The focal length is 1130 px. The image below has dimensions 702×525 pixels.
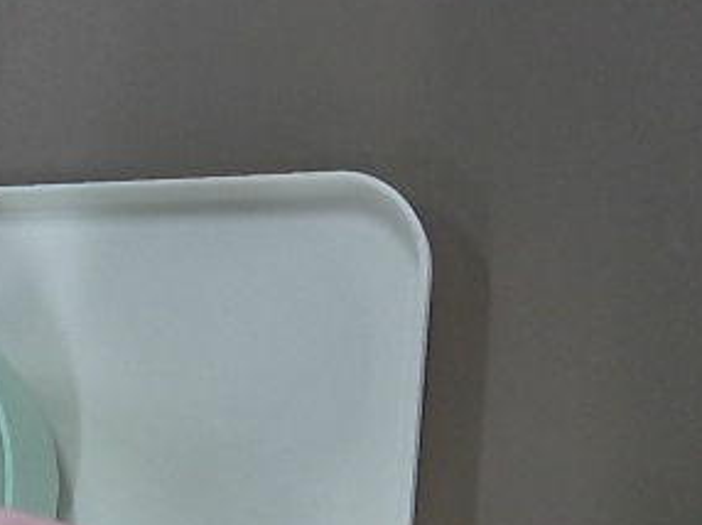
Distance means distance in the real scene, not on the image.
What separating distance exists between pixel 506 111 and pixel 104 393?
17.8 cm

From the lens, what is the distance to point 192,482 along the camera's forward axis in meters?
0.398

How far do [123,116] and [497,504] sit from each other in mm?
208

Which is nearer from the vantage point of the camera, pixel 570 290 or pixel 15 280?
pixel 570 290

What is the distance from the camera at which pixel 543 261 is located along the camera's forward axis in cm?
36.1

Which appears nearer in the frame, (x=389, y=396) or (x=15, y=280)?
(x=389, y=396)

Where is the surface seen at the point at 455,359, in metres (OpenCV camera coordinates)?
(0.034, 0.031, 0.367)

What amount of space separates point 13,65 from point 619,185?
10.07 inches

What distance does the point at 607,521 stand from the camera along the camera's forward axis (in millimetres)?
337

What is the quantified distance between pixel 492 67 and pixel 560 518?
0.483 feet

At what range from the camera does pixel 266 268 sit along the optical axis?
0.400 metres

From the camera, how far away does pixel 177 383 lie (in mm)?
407

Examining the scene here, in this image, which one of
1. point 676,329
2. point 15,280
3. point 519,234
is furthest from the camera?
point 15,280

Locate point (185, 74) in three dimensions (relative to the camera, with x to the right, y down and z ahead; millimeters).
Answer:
(-62, -70, 433)

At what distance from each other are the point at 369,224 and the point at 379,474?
8.4cm

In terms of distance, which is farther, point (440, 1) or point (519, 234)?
point (440, 1)

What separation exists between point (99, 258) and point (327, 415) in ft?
0.379

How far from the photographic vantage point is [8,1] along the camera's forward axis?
0.478 metres

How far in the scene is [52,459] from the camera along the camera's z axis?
400mm

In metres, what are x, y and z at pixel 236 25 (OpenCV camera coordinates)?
(-0.042, -0.087, 0.427)

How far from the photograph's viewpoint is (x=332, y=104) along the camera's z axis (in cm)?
40.4

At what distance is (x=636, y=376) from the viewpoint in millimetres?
342

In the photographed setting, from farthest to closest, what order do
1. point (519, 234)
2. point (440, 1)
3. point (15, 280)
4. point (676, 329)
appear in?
point (15, 280) → point (440, 1) → point (519, 234) → point (676, 329)
